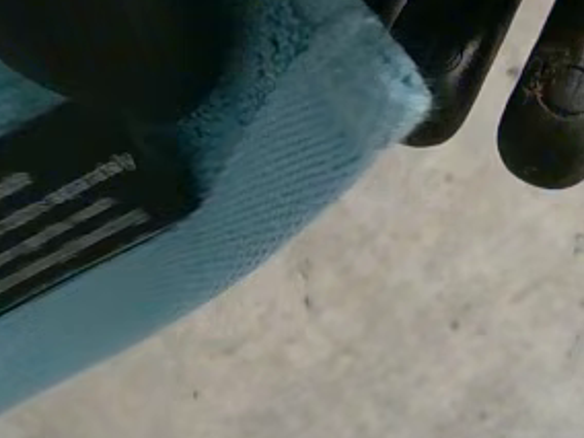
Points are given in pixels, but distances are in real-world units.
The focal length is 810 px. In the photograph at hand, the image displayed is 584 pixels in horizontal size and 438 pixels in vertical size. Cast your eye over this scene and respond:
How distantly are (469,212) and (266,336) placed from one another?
0.613 ft

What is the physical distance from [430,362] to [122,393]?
0.757ft

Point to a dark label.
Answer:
(44,221)

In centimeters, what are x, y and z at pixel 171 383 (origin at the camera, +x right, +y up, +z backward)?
(-8.1, -11.1, -55.9)

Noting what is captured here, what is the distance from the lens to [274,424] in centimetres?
58.3

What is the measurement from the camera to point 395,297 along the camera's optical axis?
2.012 feet

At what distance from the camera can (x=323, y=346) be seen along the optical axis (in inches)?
23.42

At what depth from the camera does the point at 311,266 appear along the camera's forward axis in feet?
1.939

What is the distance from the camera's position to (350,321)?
60.1 cm

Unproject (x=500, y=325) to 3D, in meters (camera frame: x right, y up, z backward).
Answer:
(0.164, -0.083, -0.643)

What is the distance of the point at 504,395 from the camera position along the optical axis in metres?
0.645

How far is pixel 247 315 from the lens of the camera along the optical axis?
22.67 inches

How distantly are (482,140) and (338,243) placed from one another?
14.5cm

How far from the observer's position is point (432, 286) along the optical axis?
623mm

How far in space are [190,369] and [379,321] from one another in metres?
0.144
